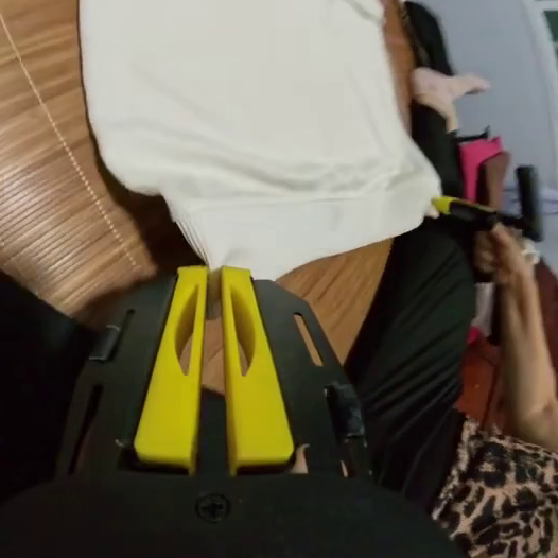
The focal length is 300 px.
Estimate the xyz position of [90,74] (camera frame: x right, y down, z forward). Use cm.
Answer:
(-12.8, -15.1, 15.7)

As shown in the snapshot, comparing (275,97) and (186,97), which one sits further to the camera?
(275,97)

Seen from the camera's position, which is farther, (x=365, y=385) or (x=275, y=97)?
(x=365, y=385)

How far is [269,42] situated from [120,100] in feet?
0.68

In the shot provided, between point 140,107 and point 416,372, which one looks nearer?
point 140,107

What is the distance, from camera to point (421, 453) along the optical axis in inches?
15.24

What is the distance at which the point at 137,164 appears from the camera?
19.4 cm

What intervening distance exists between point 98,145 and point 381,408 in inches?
19.90

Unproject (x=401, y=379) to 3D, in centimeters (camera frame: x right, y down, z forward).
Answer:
(21.2, 16.6, 48.1)

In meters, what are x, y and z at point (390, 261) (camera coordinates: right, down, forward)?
(0.222, -0.033, 0.580)

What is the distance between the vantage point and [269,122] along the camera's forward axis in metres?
0.29

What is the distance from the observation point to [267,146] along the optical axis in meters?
0.29

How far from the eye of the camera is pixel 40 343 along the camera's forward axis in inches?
6.15

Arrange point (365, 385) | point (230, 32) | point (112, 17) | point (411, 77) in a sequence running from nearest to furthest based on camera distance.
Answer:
point (112, 17) < point (230, 32) < point (365, 385) < point (411, 77)

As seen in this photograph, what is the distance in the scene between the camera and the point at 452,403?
1.527 feet

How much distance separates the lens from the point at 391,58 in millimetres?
571

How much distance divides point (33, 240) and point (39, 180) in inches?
1.62

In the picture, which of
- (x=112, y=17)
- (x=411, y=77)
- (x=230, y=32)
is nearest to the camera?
(x=112, y=17)

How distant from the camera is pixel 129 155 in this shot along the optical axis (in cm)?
19.0

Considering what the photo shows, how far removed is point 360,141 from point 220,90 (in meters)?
0.27

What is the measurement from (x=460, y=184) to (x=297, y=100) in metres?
0.49

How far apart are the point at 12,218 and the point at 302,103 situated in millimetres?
332

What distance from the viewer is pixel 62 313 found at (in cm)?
16.9
